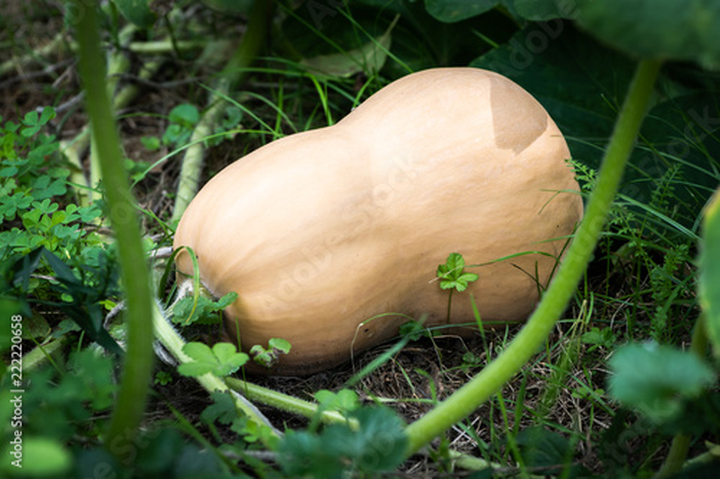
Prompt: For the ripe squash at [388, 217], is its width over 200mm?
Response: Nope

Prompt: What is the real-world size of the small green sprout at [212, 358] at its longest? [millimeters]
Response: 41

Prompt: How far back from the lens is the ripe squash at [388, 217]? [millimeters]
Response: 683

